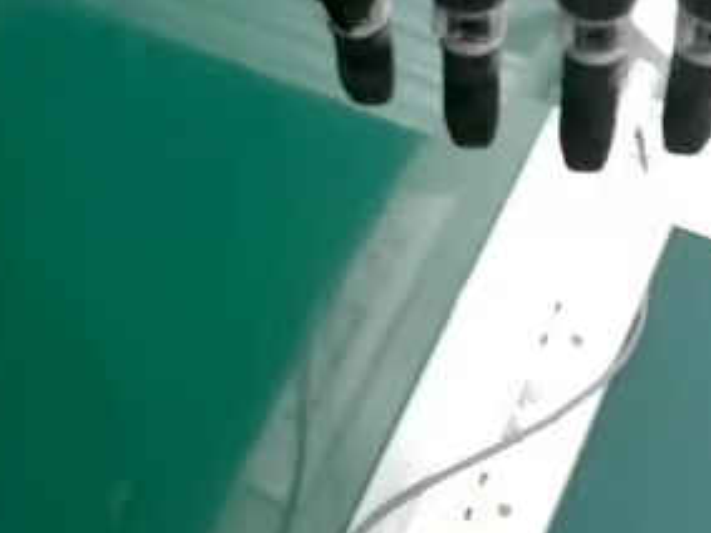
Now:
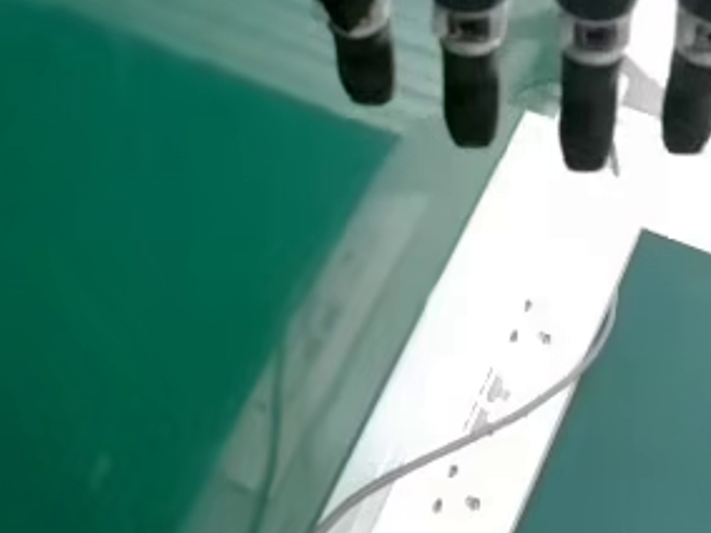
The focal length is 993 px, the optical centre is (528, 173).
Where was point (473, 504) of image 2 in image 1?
[504, 511]
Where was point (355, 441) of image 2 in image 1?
[383, 450]
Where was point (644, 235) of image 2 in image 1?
[675, 232]
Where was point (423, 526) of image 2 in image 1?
out of view
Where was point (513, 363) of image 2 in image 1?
[544, 366]
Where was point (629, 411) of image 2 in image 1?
[662, 413]
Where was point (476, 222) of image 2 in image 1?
[502, 221]
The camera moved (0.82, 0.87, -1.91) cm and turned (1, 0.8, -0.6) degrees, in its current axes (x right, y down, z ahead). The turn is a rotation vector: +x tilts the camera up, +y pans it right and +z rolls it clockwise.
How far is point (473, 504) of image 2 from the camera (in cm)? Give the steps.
Match in image 1: (504, 511)
Lens distortion: too large to triangulate
Estimated depth ≈ 57.3 cm
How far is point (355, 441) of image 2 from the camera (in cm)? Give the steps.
Match in image 1: (383, 450)
Lens distortion: too large to triangulate
Estimated depth ≈ 56.6 cm
